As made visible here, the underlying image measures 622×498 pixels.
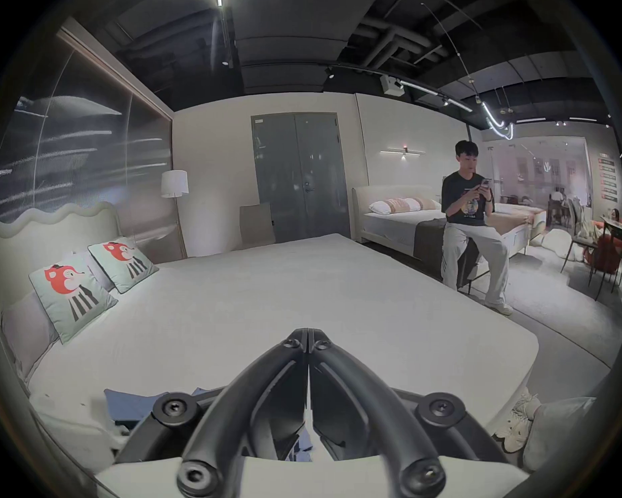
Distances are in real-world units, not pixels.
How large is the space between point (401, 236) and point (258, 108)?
288.8 centimetres

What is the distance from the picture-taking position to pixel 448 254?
44.65 inches

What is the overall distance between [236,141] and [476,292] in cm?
358.5

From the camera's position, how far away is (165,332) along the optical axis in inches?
17.03

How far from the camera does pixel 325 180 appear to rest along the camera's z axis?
2.987 metres

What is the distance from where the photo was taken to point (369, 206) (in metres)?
2.947

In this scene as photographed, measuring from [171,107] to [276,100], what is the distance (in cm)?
189.2

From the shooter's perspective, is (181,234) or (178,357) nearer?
(178,357)

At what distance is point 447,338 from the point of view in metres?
0.322

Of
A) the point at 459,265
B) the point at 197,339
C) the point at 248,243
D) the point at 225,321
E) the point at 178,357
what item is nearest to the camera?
the point at 178,357

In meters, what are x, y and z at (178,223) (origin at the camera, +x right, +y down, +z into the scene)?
(-2.092, -0.391, 2.541)

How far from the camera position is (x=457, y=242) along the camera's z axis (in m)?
1.136

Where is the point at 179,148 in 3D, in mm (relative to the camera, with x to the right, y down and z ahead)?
(-2134, -1617, 2339)

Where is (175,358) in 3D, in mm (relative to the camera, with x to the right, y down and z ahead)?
(-329, 266, 338)

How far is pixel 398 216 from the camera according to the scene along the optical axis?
2.321 m

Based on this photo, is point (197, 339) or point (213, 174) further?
point (213, 174)

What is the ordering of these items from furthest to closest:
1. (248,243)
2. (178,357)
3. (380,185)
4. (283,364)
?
(380,185) → (248,243) → (178,357) → (283,364)

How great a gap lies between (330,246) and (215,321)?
840mm

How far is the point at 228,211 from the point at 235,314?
257.0 cm

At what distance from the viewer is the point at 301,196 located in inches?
116.80

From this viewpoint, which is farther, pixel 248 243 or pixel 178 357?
pixel 248 243

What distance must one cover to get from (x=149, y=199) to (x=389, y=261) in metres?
2.624

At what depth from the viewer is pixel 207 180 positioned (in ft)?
8.421
